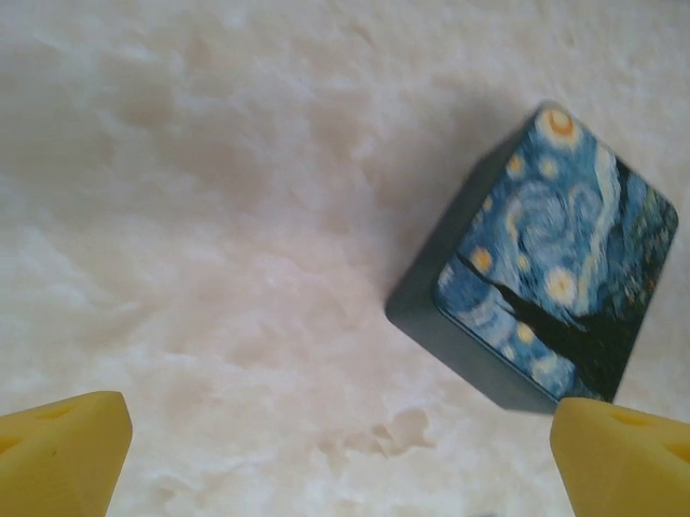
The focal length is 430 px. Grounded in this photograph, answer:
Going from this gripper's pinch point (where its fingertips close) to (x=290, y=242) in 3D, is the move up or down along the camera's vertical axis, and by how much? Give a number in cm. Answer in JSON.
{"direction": "up", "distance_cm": 4.7}

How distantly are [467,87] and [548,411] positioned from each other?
0.877 feet

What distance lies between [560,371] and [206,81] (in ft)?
0.971

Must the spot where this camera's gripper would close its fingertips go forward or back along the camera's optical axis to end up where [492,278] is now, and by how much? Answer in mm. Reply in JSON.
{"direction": "forward", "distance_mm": 143}

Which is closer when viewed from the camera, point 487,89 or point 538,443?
point 538,443

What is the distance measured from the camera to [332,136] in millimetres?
317

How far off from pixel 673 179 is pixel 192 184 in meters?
0.445

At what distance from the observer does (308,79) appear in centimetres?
32.3

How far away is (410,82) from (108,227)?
255 millimetres

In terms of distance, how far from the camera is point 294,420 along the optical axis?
26.3 centimetres

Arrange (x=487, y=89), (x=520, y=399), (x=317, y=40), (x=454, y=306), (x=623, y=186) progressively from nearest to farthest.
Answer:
(x=454, y=306), (x=520, y=399), (x=623, y=186), (x=317, y=40), (x=487, y=89)

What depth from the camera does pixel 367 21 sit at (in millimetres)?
352

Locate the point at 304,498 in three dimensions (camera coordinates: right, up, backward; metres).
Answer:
(-0.020, -0.142, -0.254)

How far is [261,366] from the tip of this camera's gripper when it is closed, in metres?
0.181

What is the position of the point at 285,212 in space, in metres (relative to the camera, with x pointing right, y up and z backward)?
(-0.036, 0.034, -0.293)

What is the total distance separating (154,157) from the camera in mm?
277

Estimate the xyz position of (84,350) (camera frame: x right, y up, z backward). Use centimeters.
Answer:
(-14.5, -5.1, -24.0)

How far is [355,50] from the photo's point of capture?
34.2cm

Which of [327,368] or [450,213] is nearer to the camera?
[327,368]

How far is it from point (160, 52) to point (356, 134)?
15.0cm

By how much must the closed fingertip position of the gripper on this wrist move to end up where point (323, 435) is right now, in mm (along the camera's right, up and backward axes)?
(-10, -75, -172)

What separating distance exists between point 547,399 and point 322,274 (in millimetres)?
154

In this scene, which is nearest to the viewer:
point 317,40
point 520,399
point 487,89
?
point 520,399

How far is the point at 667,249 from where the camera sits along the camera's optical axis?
11.05 inches

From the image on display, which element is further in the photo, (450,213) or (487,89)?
(487,89)

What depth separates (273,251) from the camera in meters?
0.284

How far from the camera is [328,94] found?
12.79 inches
